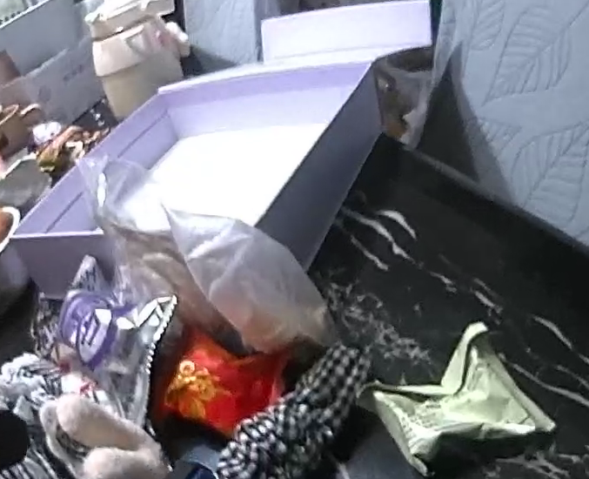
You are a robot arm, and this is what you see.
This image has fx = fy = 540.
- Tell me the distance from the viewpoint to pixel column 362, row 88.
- That's 39.0 cm.
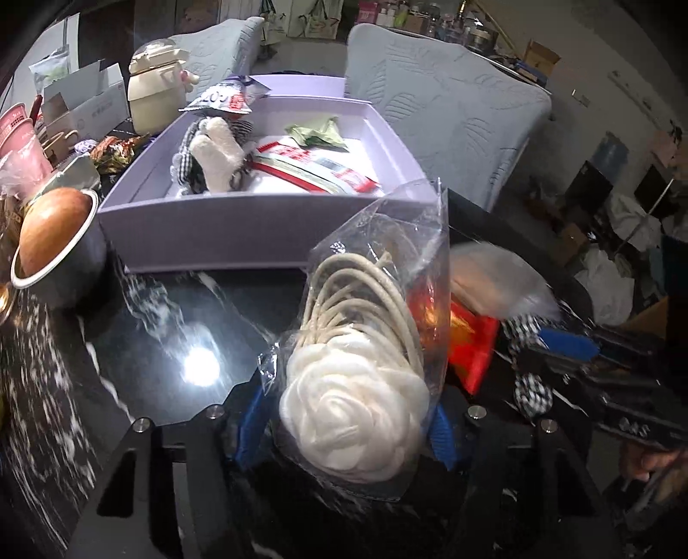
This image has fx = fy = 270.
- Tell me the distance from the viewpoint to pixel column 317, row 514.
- That's 9.4 cm.
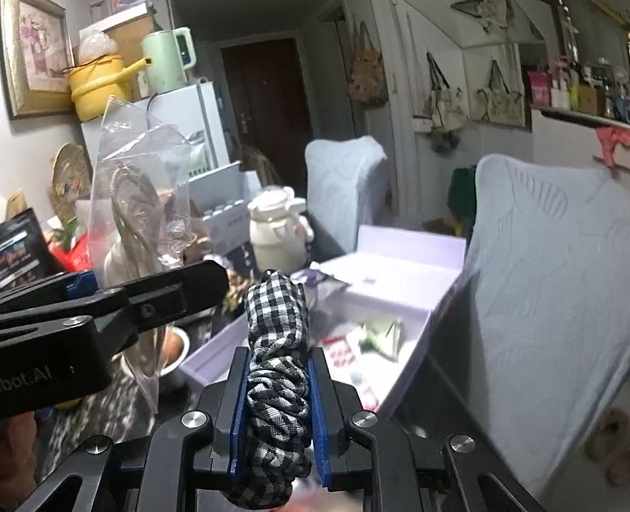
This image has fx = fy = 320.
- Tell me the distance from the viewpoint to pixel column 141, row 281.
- That's 9.9 cm.
